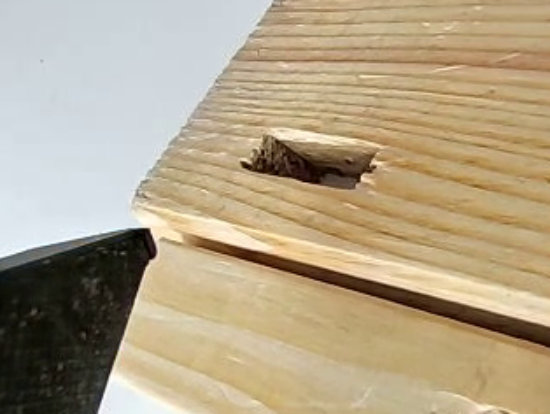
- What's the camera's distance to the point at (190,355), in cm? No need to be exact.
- 13cm
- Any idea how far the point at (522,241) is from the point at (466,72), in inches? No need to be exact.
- 2in
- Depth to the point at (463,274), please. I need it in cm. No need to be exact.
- 10cm
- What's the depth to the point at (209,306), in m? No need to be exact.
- 0.14m
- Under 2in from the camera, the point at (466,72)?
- No
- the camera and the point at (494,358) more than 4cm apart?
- Yes
